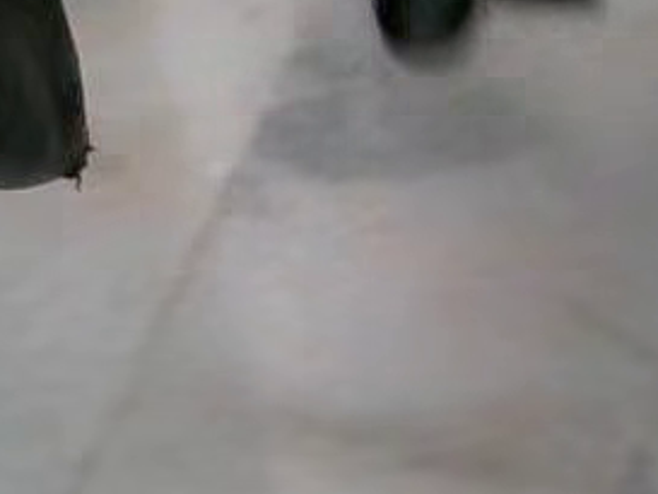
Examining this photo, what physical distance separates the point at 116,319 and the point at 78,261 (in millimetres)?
45

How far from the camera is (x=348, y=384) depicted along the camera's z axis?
62.2 centimetres

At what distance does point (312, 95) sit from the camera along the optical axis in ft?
1.956

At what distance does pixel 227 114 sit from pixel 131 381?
0.184m

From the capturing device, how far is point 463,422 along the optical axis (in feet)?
2.027

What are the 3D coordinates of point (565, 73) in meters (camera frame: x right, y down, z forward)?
(0.148, -0.109, 0.595)

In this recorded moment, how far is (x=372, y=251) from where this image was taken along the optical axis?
0.619 m

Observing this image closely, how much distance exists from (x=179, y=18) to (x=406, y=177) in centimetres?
17.0

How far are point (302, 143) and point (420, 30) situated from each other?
102 mm

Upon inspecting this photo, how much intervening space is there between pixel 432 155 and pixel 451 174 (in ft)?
0.057

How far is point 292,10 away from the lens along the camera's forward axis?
1.927 feet

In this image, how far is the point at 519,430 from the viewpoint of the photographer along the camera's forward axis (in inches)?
24.33

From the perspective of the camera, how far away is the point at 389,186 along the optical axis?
605 millimetres

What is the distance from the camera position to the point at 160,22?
23.28 inches

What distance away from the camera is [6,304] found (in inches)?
24.60

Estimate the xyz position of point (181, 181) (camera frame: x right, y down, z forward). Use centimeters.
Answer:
(-9.1, -4.1, 60.3)

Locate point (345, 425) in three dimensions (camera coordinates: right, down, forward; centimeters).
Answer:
(1.1, 11.5, 62.2)
